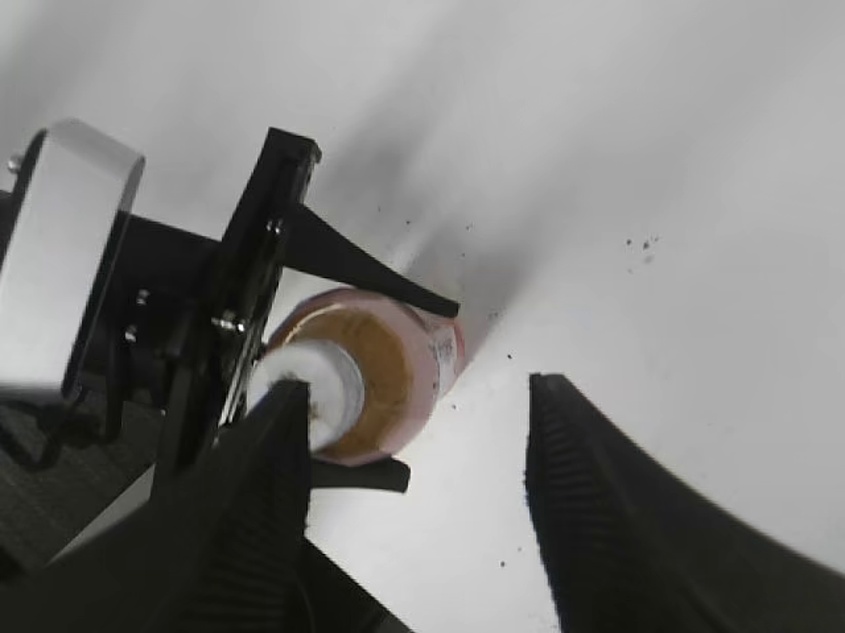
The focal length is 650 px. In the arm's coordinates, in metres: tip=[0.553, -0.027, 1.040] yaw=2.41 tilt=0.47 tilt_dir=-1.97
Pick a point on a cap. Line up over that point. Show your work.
Cap: pixel (324, 376)
Where the gripper would land: (485, 341)
Offset right in the picture ~ -0.033 m
Offset up in the picture ~ 0.004 m
Picture right, in the arm's axes = (cos(yaw), sin(yaw)) = (cos(2.41), sin(2.41)) = (-0.744, 0.668)
Picture up, in the arm's axes = (-sin(yaw), cos(yaw)) = (-0.668, -0.744)
Move = offset right * picture right + offset up * picture up = -0.033 * (-0.744, 0.668) + 0.004 * (-0.668, -0.744) = (0.022, -0.025) m
Target = tip + move = (0.553, -0.027) + (0.022, -0.025) = (0.575, -0.052) m
Length of the move = sqrt(0.022**2 + (-0.025)**2) = 0.033 m
Lined up before moving (within 0.02 m)? 0.033 >= 0.02, so no
